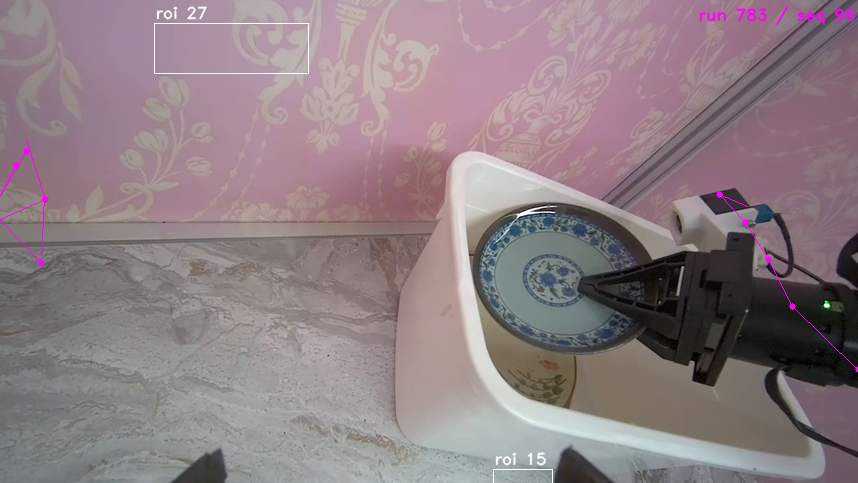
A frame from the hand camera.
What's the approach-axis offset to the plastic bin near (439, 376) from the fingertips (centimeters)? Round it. 13 cm
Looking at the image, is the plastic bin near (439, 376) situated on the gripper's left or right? Right
